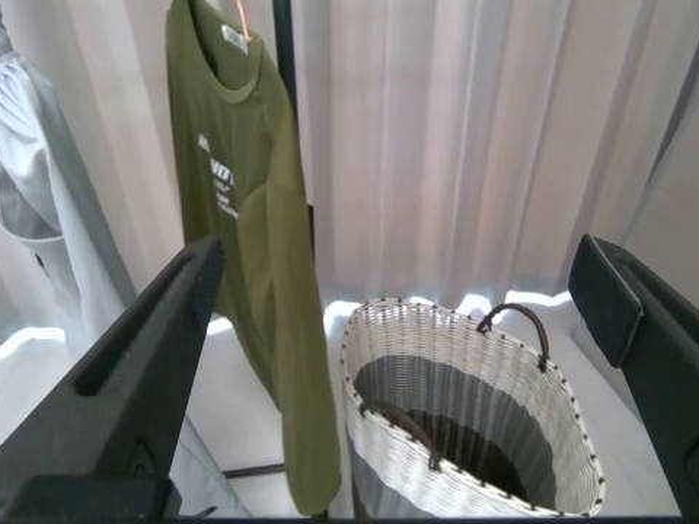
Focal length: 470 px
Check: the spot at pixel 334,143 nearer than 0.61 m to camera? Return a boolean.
False
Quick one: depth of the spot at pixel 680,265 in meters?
The camera depth at the spot at pixel 680,265 is 1.21 m.
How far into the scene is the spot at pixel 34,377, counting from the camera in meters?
The z-distance from the camera to the spot at pixel 34,377 is 1.37 m.
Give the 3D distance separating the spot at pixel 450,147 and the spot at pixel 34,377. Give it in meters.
Between the spot at pixel 450,147 and the spot at pixel 34,377, the distance is 1.37 m.
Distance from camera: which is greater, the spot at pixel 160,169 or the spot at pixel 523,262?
Comparing how far the spot at pixel 160,169 and the spot at pixel 523,262 are from the camera, the farther is the spot at pixel 523,262.
